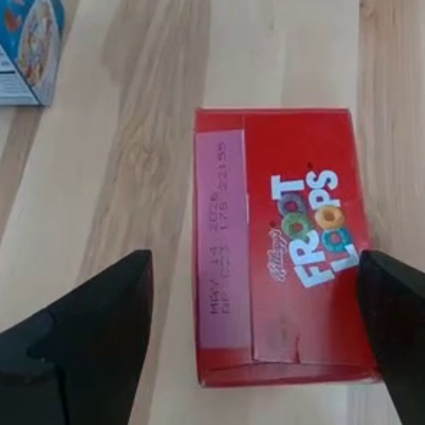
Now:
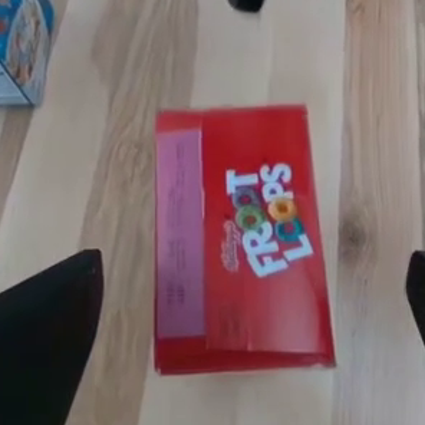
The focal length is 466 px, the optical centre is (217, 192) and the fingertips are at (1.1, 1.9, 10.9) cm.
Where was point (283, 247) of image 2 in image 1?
[330, 257]
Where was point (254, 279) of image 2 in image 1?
[302, 289]
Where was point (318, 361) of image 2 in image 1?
[368, 375]
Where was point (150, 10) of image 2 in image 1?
[162, 11]
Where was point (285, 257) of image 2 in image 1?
[331, 268]
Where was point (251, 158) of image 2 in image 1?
[297, 163]
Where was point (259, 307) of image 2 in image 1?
[307, 318]
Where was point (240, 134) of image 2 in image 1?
[285, 137]
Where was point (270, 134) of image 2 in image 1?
[315, 138]
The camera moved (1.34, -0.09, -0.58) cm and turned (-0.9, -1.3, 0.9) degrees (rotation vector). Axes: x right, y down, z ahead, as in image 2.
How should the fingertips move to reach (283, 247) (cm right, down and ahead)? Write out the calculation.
In image 1: (330, 257)
Lens distortion: small
With the camera's turn undone = (330, 257) rotated by (0.9, 1.3, -0.9) degrees = (342, 248)
Disparity in x = 342 - 283 = 59 px
Pixels from centre = 342 - 217 = 125 px
Depth = (focal length * move right - pixels from centre * move ahead) / disparity = (466 * 1.34 - 125 * (-0.58)) / 59 = (624.44 - (-72.5)) / 59 = 696.94 / 59 = 11.8 cm
Right of the camera = (x - centre x) * depth / focal length = (283 - 217) * 11.8 / 466 = 1.7 cm
Down from the camera = (y - centre y) * depth / focal length = (247 - 192) * 11.8 / 466 = 1.4 cm
Offset = (right, down, depth) - fingertips = (1.7, 1.4, 11.8) - (1.1, 1.9, 10.9) = (0.6, -0.5, 0.9) cm
Between the fingers? maybe
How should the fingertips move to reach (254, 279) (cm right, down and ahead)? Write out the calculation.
In image 1: (302, 289)
Lens distortion: small
With the camera's turn undone = (302, 289) rotated by (0.9, 1.3, -0.9) degrees = (314, 280)
Disparity in x = 314 - 254 = 60 px
Pixels from centre = 314 - 217 = 97 px
Depth = (focal length * move right - pixels from centre * move ahead) / disparity = (466 * 1.34 - 97 * (-0.58)) / 60 = (624.44 - (-56.26)) / 60 = 680.7 / 60 = 11.3 cm
Right of the camera = (x - centre x) * depth / focal length = (254 - 217) * 11.3 / 466 = 0.9 cm
Down from the camera = (y - centre y) * depth / focal length = (279 - 192) * 11.3 / 466 = 2.1 cm
Offset = (right, down, depth) - fingertips = (0.9, 2.1, 11.3) - (1.1, 1.9, 10.9) = (-0.2, 0.2, 0.4) cm
Between the fingers? yes
